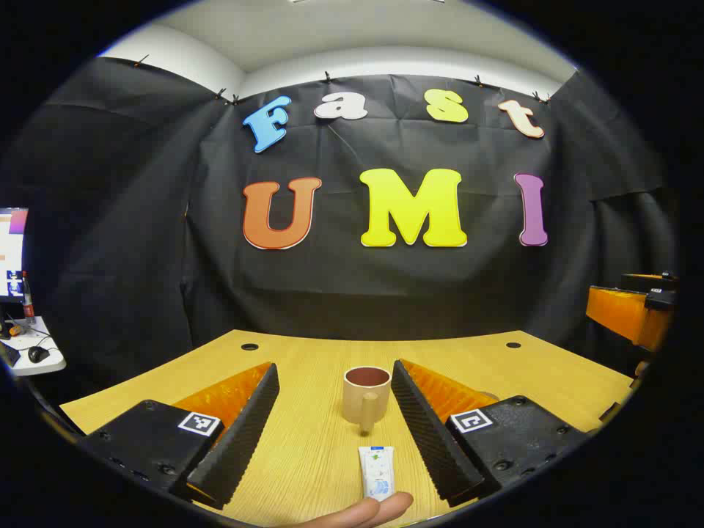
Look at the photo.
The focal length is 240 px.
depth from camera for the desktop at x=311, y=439 Roughly 0.237 m.
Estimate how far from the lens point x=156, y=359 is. Roughly 0.557 m.
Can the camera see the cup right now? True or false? True.
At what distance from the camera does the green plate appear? I'd need a view that shows the green plate, and this one doesn't.
